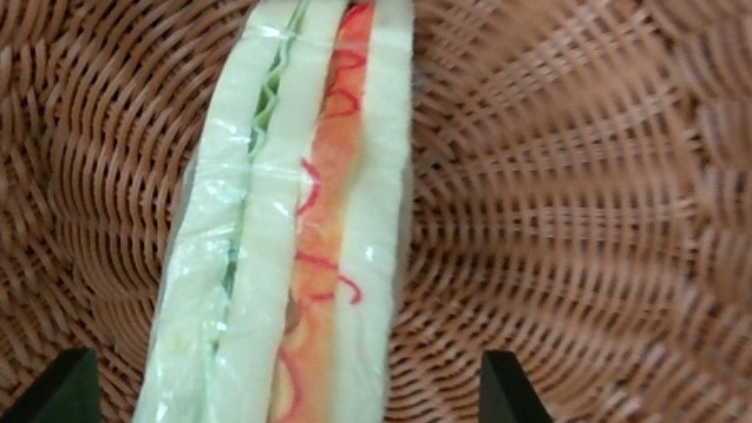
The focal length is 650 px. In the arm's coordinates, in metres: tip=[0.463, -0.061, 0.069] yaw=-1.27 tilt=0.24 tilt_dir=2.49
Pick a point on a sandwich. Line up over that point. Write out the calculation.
Sandwich: pixel (288, 295)
Spot straight below the gripper: (294, 360)
Gap right in the image ≈ 0.006 m
Gap up in the image ≈ 0.032 m
Image right, in the arm's axes = (cos(yaw), sin(yaw)) = (cos(-1.27), sin(-1.27)) = (0.296, -0.955)
Image up, in the arm's axes = (-sin(yaw), cos(yaw)) = (0.955, 0.296)
Move = gap right · image right + gap up · image up = 0.006 · (0.296, -0.955) + 0.032 · (0.955, 0.296) = (0.032, 0.004) m
New position = tip + move = (0.463, -0.061) + (0.032, 0.004) = (0.495, -0.057) m
Length of the move = √(0.032² + 0.004²) = 0.032 m
Lined up already (within 0.02 m)? 0.032 ≥ 0.02, so no
